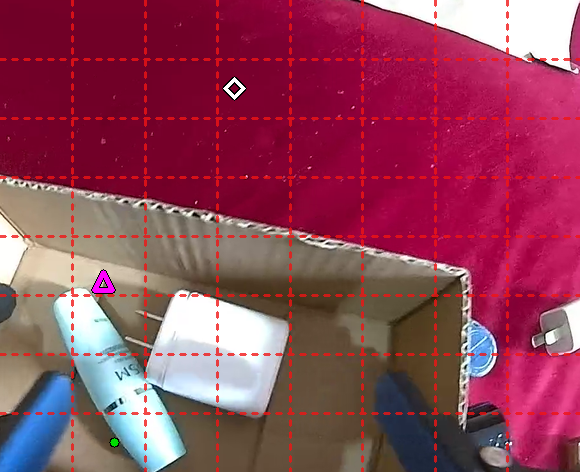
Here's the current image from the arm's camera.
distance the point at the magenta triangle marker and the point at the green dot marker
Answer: That's roughly 0.077 m.
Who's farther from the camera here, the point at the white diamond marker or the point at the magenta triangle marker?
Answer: Farther: the point at the white diamond marker
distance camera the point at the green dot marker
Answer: 0.143 m.
